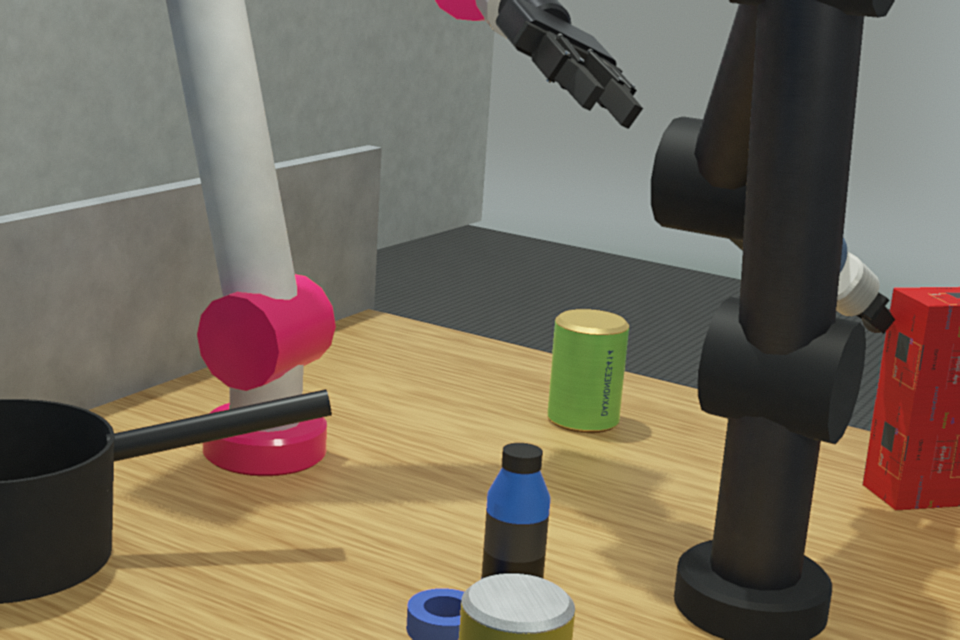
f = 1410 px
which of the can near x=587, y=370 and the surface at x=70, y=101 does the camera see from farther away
surface at x=70, y=101
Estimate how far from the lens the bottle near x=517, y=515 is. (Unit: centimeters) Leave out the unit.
103
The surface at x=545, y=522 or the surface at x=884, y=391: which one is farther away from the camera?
surface at x=884, y=391
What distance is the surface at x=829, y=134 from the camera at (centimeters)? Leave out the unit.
91
